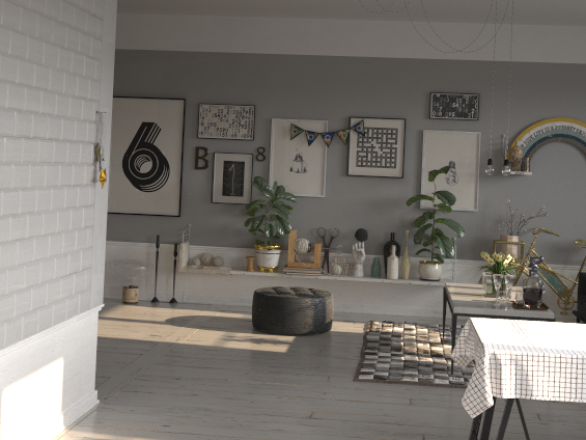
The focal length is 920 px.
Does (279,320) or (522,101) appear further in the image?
(522,101)

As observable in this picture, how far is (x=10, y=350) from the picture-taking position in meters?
4.35

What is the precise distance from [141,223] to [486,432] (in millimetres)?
5742

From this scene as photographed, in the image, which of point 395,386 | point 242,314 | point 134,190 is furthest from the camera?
point 134,190

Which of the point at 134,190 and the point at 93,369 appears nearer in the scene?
the point at 93,369

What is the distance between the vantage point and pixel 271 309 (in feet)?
26.4

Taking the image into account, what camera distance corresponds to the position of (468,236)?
9307mm

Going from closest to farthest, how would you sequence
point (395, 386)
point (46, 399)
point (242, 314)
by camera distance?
point (46, 399) < point (395, 386) < point (242, 314)

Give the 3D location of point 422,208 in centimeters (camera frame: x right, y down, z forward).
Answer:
(132, -12, 931)

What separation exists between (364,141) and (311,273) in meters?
1.45

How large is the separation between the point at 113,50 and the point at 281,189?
395 cm

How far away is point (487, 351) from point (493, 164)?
580 centimetres

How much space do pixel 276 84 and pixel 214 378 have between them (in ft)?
13.0

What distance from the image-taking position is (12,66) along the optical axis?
4.11m

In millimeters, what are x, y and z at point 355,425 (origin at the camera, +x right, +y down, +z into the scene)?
(360, 1179, 5381)

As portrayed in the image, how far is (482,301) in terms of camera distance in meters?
7.02

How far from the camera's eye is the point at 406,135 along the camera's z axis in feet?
30.6

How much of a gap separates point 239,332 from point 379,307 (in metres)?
1.89

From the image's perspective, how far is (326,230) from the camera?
9.48m

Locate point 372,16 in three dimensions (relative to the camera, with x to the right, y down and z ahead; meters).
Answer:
(0.80, -2.03, 9.02)

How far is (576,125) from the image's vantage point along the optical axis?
9.08 metres

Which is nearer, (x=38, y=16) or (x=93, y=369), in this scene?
(x=38, y=16)

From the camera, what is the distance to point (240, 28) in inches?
373
